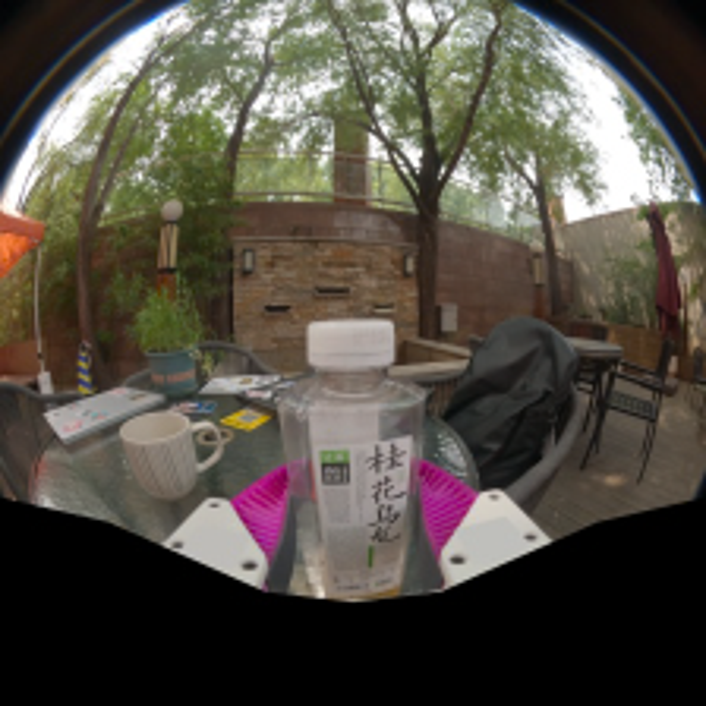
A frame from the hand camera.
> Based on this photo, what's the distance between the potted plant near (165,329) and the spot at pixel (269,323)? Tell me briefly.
Straight line: 2718 mm.
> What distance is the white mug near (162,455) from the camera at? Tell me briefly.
About 212 mm from the camera.
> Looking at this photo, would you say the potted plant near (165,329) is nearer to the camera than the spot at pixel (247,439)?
nope
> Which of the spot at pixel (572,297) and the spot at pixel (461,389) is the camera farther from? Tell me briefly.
That's the spot at pixel (572,297).
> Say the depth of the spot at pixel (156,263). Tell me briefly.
Approximately 2258 mm.
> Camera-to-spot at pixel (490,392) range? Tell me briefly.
The camera is 564 mm from the spot at pixel (490,392).
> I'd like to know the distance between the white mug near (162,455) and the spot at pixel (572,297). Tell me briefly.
Around 6476 mm, point to point.
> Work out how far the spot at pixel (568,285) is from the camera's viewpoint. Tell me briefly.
About 4347 mm.
